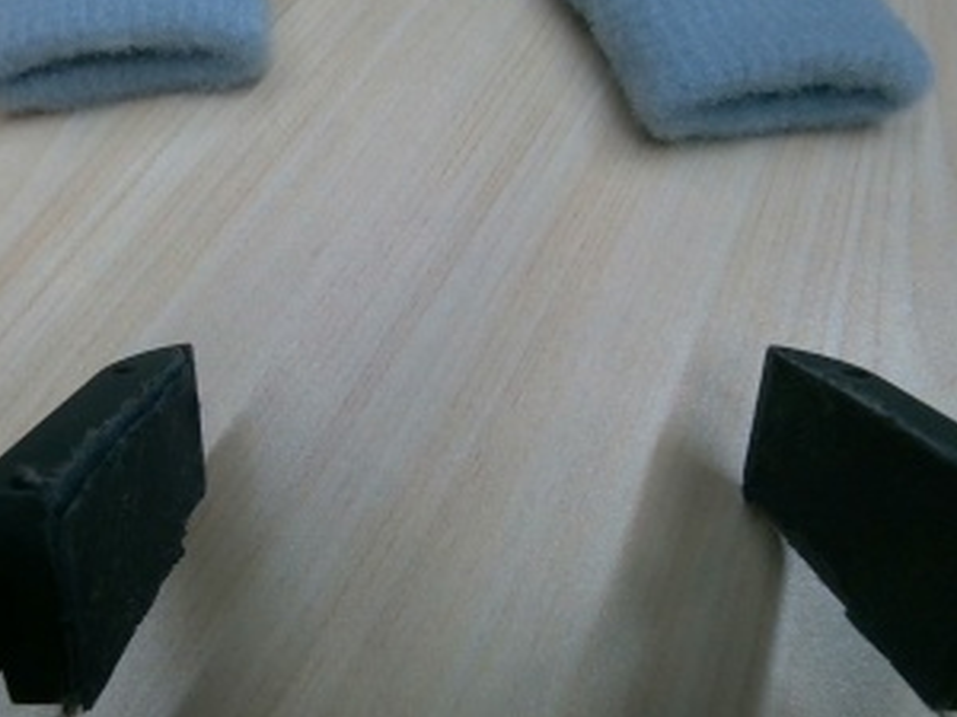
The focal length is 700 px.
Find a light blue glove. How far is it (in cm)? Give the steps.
Position in the image: (754, 46)
Edges: (604, 49), (920, 49)
Size in the image = 920 - 604 = 316 px
True size ≈ 5.7 cm
Depth = focal length * true size / size in the image = 700 * 5.7 / 316 = 12.6 cm
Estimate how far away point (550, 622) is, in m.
0.10
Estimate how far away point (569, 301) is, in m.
0.12
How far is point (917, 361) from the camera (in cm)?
11.3
